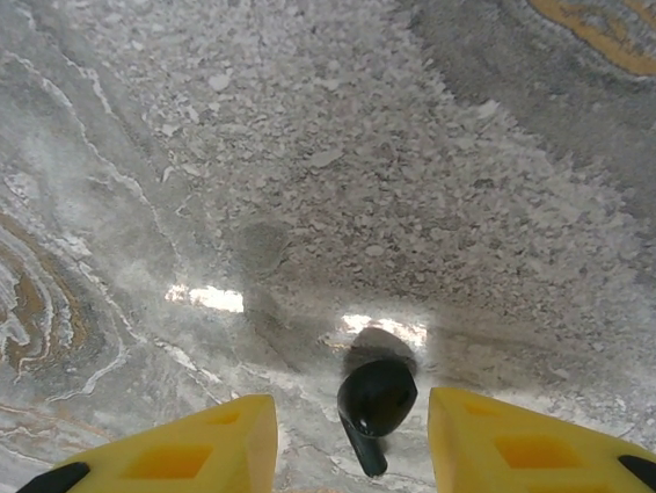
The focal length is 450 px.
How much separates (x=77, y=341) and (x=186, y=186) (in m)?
0.051

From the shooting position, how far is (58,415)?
0.121m

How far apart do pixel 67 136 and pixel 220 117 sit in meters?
0.031

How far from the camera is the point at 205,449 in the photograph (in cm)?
7.1

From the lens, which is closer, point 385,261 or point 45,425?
point 385,261

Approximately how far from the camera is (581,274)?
0.085 meters

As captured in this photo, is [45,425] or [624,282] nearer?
[624,282]

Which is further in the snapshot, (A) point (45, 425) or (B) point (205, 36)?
(A) point (45, 425)

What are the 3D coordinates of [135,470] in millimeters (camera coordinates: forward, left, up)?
(66, 28, -32)

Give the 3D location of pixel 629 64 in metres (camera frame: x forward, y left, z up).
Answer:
(0.070, -0.049, 0.029)

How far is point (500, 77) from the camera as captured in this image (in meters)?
0.074

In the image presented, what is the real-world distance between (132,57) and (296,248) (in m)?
0.046

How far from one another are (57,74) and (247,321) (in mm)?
60

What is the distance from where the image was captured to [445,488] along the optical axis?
8.0 cm

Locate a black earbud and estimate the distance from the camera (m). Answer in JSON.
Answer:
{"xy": [376, 401], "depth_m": 0.091}

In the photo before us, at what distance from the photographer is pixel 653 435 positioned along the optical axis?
0.097 meters

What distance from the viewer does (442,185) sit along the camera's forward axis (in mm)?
82

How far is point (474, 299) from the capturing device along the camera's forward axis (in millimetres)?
90
